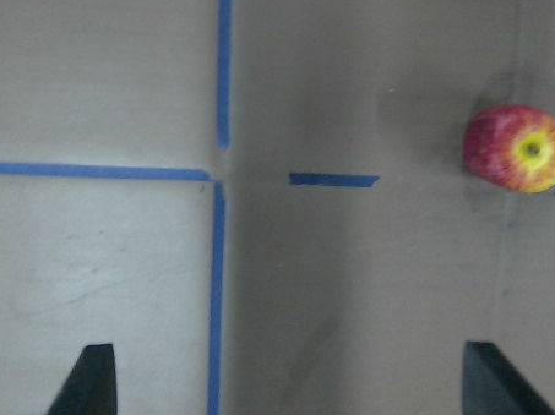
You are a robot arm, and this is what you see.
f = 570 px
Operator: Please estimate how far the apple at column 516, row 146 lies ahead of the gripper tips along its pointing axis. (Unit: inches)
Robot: 9.8 inches
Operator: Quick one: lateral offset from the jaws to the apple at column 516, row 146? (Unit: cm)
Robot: right by 17.9 centimetres
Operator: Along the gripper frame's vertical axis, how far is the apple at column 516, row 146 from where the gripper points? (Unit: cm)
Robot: up by 3.1 centimetres
